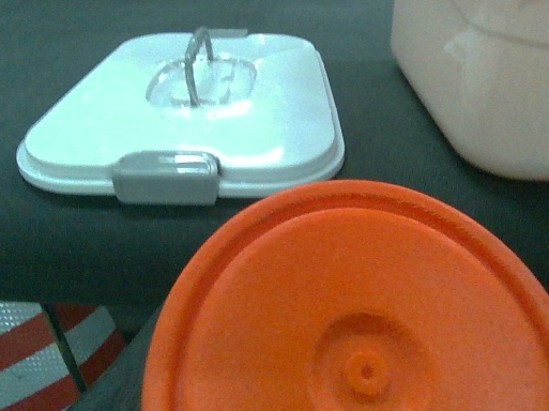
Query: Between the claim that the lid at (371, 336) is further left than the grey latch at (146, 178) and the claim that the grey latch at (146, 178) is further left than the lid at (371, 336), which is mistaken, the second claim or the first claim?
Result: the first claim
Query: If the image is covered over from the bottom upward, is the lid at (371, 336) hidden before the grey latch at (146, 178)?
Result: yes
Query: If the camera had to face away from the grey latch at (146, 178), which way would it rotate, right or left?
Result: right
Query: To focus on the lid at (371, 336) instead of the grey latch at (146, 178), should a photographer set the lens farther or nearer?
Result: nearer
